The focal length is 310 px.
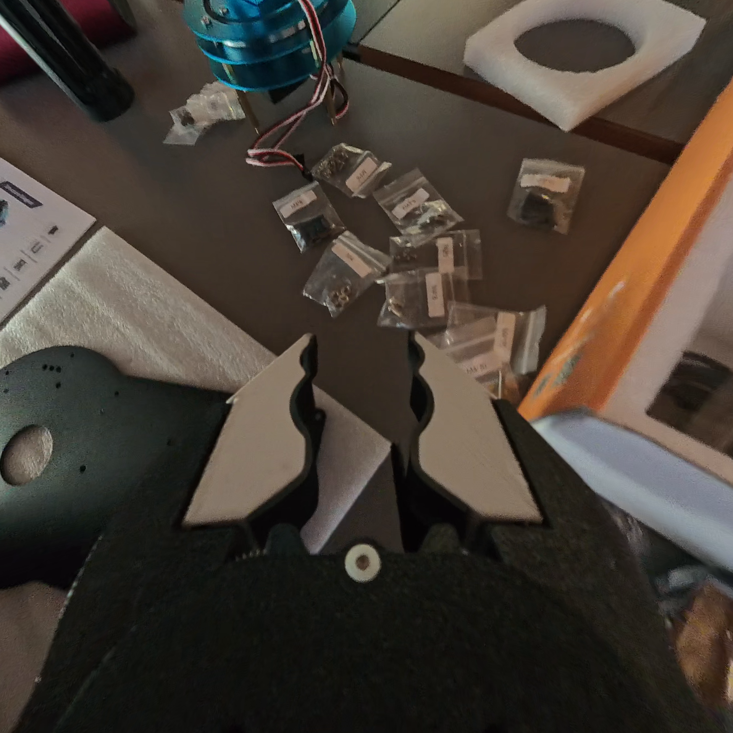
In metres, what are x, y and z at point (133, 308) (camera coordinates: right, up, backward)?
(-0.181, 0.045, -0.239)

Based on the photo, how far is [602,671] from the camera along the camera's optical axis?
1.59 inches

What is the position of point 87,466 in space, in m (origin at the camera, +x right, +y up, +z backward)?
(-0.184, -0.066, -0.202)

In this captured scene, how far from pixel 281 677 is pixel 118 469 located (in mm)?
218

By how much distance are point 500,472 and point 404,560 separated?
0.032 metres

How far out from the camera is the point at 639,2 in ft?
0.773

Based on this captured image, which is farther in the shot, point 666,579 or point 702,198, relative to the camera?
point 666,579

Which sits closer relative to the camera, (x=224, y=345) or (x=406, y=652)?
(x=406, y=652)

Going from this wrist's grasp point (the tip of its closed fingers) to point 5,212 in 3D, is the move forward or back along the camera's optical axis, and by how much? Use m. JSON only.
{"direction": "forward", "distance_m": 0.150}

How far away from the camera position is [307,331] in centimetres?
21.3

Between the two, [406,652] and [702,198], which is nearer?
[406,652]

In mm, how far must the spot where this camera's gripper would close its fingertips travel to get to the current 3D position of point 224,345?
118

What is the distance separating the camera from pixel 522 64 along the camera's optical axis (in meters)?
0.232

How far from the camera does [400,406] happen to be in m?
0.188

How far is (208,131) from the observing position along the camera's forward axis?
0.292 metres

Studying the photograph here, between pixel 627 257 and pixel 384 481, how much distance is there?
0.567ft

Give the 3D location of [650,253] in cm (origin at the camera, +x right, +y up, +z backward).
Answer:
(11.3, 4.5, -12.2)

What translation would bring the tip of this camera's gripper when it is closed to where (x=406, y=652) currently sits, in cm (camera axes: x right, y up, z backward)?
(0.6, -5.4, 11.0)

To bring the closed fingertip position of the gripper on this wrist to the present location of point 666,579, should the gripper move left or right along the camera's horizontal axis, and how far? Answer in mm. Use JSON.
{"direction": "right", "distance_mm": 135}

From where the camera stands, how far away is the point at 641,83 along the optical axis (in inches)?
9.03

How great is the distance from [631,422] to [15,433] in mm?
353

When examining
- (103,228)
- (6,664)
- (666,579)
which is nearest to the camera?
(666,579)

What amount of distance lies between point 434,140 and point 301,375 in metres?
0.245

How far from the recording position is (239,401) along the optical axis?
9.3 cm

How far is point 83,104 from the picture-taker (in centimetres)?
30.8

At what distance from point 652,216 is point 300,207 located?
0.734ft

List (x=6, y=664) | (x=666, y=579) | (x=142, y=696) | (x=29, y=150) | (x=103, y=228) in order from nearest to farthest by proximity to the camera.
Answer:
1. (x=142, y=696)
2. (x=666, y=579)
3. (x=6, y=664)
4. (x=103, y=228)
5. (x=29, y=150)
